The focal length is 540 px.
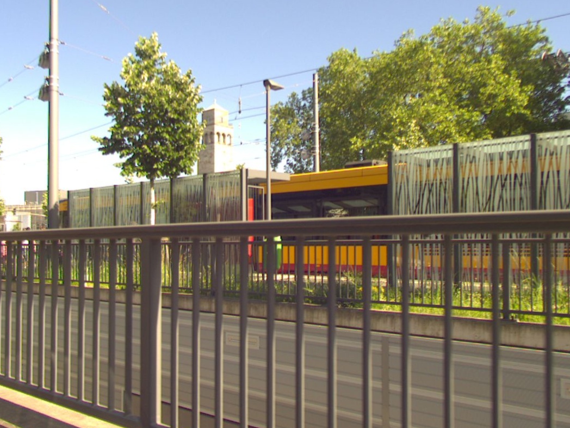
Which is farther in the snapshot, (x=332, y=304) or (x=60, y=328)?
(x=60, y=328)

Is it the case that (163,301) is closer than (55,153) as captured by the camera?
Yes

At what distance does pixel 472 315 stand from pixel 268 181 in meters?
7.70

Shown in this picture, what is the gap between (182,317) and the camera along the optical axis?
9.91 meters

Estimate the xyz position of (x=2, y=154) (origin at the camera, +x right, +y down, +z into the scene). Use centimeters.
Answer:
(-1052, -219, 1921)

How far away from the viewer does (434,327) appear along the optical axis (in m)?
7.32

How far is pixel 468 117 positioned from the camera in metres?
37.4

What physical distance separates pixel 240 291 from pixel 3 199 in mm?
47082

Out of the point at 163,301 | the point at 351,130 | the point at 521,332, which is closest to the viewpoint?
the point at 521,332

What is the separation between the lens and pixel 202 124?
42.0 ft

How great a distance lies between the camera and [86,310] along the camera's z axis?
38.2ft

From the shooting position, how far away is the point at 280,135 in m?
58.0

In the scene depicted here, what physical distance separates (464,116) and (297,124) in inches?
1160

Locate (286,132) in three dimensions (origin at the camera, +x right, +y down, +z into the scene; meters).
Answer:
(0.04, -8.49, 58.84)

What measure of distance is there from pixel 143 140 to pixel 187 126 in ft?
4.19

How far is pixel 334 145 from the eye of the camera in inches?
1792

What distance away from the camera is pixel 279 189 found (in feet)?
55.0

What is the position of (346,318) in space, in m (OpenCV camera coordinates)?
(0.87, 1.49, 8.06)

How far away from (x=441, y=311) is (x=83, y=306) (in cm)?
769

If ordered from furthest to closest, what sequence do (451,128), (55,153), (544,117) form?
(544,117), (451,128), (55,153)

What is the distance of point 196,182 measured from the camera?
13.6m

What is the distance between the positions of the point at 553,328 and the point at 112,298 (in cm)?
813
